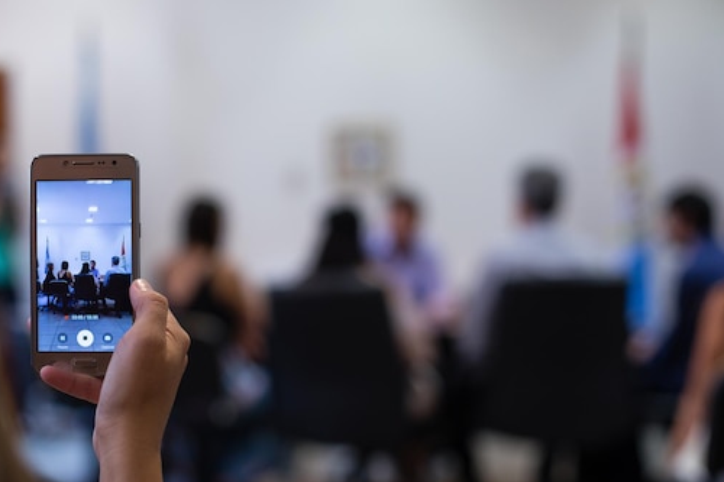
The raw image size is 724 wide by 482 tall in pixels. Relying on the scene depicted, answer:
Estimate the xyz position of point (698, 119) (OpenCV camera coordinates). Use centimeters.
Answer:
(236, -85, 714)

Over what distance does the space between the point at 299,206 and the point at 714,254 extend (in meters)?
3.67

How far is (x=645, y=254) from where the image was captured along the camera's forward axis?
6583 millimetres

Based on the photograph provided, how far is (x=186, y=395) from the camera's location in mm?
3493

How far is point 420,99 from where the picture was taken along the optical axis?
7.17m

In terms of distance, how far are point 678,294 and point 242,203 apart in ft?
12.7

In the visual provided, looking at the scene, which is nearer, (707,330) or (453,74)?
(707,330)

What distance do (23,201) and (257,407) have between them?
3.65m

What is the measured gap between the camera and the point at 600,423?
133 inches

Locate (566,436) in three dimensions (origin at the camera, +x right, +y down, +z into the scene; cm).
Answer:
(68, 65, 338)

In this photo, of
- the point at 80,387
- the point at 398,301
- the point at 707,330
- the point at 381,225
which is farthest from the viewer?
the point at 381,225

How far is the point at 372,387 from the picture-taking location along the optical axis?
11.3 ft

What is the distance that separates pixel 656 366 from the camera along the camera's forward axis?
12.9 ft

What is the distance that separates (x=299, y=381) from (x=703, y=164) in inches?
180

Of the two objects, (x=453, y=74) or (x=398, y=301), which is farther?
(x=453, y=74)

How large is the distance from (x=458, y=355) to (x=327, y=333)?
76 centimetres

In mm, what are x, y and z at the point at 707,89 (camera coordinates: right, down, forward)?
(2421, -1066, 7148)

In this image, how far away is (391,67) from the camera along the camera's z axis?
7.18 meters

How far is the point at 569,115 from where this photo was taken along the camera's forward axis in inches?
280

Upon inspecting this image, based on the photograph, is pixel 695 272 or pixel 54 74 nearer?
pixel 695 272

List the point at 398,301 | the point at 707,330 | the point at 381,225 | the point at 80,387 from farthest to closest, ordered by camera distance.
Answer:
1. the point at 381,225
2. the point at 398,301
3. the point at 707,330
4. the point at 80,387

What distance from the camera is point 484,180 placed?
7130 mm

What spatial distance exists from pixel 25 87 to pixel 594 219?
4137mm
